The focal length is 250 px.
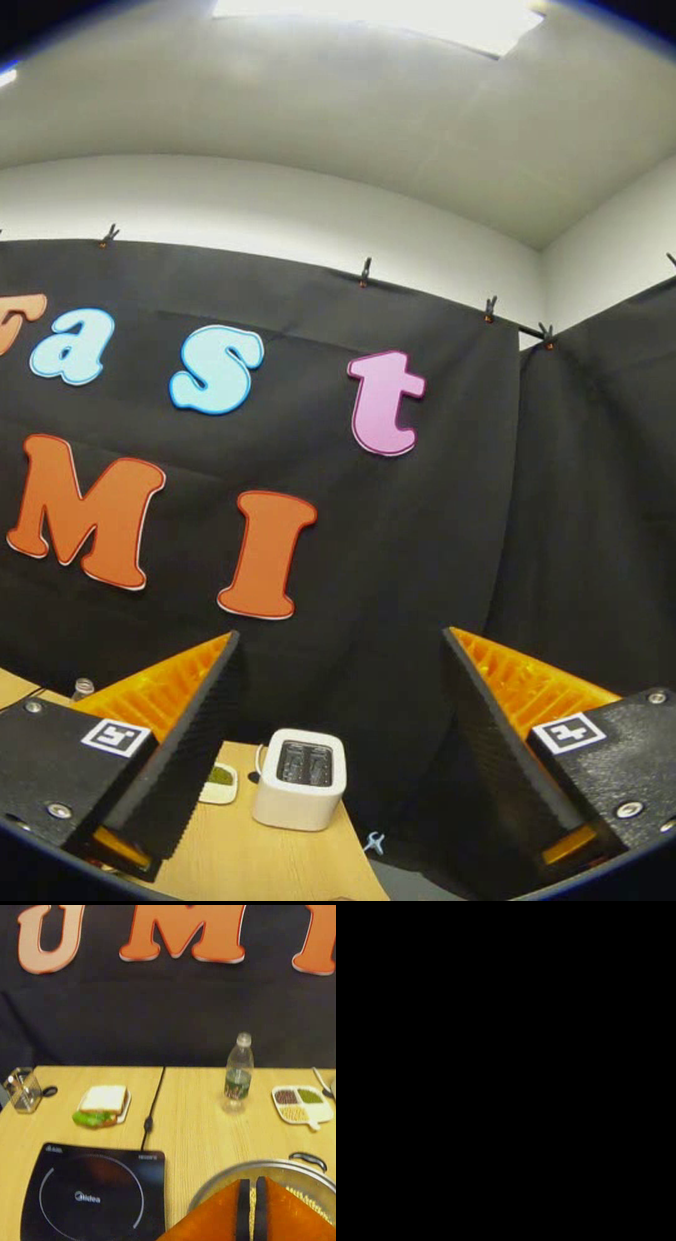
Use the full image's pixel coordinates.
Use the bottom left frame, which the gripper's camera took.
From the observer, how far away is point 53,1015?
699 millimetres

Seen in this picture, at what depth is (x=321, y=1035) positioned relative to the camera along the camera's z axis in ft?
1.951

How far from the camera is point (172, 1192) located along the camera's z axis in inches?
14.13

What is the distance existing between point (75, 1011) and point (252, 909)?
58.2 cm

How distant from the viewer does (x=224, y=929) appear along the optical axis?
0.488 meters

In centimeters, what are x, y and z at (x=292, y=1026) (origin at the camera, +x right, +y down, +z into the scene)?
(34.9, -15.5, 60.3)

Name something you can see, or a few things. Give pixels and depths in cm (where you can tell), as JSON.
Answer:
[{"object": "round metal pot", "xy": [326, 1184], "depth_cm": 27.3}, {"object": "glass jar", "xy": [23, 1089]}, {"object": "wooden table", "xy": [207, 1126], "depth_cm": 49.5}, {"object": "dark loop handle", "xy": [308, 1158], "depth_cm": 36.4}, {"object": "divided dish", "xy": [300, 1104], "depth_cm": 51.2}, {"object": "black cable", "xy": [153, 1107]}]

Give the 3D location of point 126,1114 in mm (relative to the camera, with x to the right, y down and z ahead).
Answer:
(-99, 105, 540)

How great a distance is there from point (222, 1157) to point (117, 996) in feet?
1.736

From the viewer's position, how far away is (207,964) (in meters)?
0.552

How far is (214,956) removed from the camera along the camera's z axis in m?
0.534

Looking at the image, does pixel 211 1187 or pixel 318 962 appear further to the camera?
pixel 318 962

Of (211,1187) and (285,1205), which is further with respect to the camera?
(211,1187)

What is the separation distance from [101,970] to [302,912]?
55.3 cm

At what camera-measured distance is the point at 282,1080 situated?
0.636 m

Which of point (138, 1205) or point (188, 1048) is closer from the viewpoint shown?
point (138, 1205)

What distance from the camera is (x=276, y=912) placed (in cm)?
42.5

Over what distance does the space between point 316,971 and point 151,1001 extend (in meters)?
0.458
